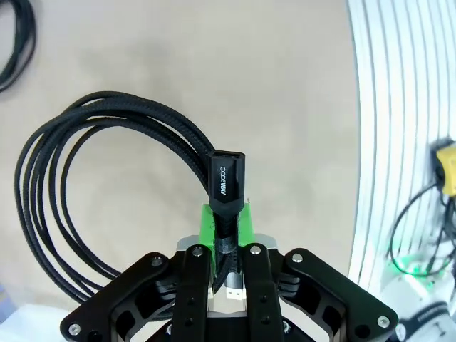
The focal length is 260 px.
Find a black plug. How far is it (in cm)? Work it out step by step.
Location: (226, 165)
Endpoints: (209, 202), (243, 202)
Span in the image = 243 − 209 = 34 px
Physical span ≈ 1.7 cm
Depth = focal length × physical span ÷ span in the image = 260 × 1.7 ÷ 34 = 13.0 cm
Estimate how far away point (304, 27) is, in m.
0.191
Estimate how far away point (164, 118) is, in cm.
13.5
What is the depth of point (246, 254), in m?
0.110
